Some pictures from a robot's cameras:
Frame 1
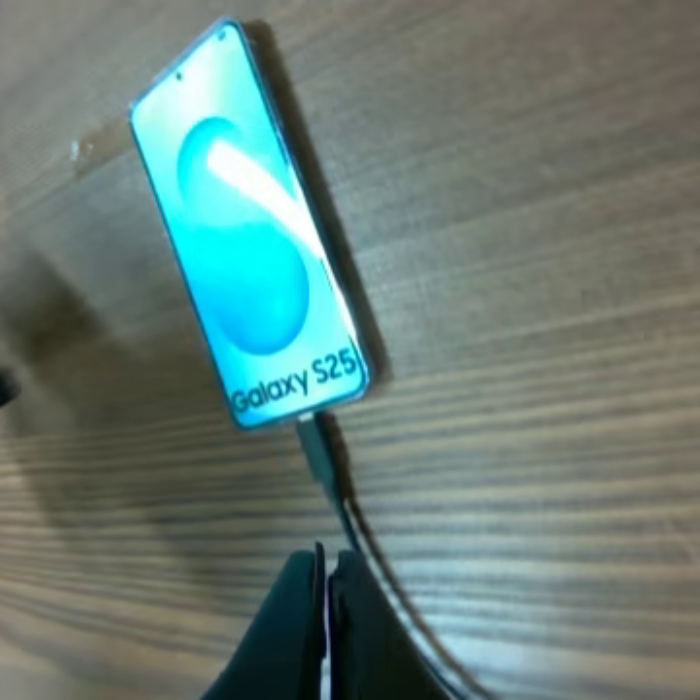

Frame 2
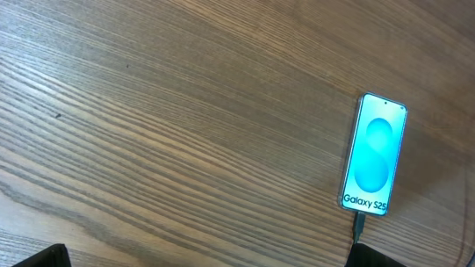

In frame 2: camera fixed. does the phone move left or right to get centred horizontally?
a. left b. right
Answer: a
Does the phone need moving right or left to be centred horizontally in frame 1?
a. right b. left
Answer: a
